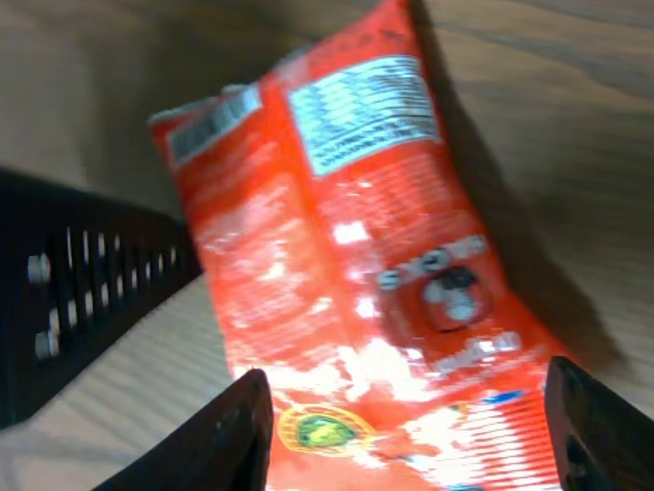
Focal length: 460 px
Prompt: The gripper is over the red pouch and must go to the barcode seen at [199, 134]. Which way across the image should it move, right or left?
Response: left

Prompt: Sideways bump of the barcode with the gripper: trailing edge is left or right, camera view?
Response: right

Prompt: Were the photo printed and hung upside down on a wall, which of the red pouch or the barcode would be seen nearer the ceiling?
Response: the red pouch

